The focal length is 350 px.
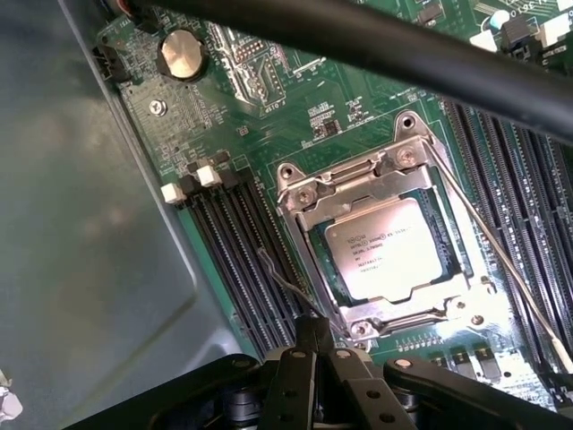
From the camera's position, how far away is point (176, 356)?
15.3 cm

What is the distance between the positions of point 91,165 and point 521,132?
17.1cm

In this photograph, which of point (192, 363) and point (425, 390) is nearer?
point (425, 390)

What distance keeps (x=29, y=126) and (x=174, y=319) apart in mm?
95

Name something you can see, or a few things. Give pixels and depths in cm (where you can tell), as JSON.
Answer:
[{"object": "cpu", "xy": [389, 245], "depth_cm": 15.2}, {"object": "thin wire lever", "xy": [501, 254]}, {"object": "round coin battery", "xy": [181, 53], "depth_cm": 15.5}]

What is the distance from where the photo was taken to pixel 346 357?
10.7 centimetres

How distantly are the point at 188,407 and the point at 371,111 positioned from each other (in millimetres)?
125

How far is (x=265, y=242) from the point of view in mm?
172

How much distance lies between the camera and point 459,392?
8.5 cm

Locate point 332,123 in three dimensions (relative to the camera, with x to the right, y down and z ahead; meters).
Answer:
(0.020, -0.041, 0.152)

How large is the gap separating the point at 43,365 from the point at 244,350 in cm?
10.9

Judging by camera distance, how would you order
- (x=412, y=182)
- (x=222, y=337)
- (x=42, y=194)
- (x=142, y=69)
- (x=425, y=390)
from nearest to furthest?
1. (x=425, y=390)
2. (x=42, y=194)
3. (x=412, y=182)
4. (x=142, y=69)
5. (x=222, y=337)

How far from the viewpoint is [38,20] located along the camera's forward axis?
143mm

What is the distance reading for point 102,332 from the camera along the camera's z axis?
0.404ft

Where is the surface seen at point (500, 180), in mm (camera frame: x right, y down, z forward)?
(86, -15, 140)

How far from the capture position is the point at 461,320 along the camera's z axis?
0.161 m

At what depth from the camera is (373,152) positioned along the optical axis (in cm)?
14.7

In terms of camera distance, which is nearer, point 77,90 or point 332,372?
point 332,372
